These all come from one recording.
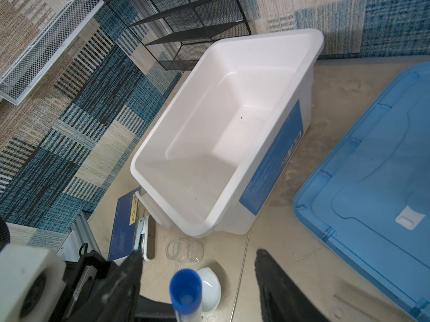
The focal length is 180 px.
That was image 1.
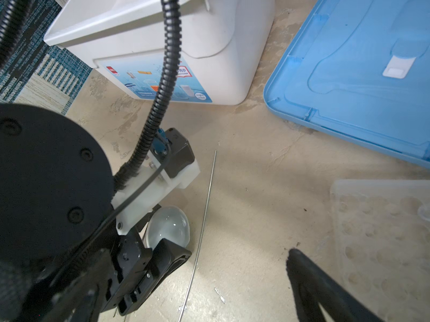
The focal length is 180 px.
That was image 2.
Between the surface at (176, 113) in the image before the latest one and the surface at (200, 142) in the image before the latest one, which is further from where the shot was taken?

the surface at (200, 142) in the image before the latest one

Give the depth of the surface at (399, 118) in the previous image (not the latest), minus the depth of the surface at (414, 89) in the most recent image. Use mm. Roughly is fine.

123 millimetres

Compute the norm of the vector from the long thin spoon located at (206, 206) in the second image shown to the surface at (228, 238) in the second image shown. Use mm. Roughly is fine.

48 millimetres

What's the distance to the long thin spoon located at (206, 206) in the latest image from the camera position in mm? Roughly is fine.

249 millimetres

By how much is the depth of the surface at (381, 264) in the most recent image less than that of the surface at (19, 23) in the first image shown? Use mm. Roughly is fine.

273 millimetres

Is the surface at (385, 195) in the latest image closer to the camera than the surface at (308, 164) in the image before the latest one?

yes

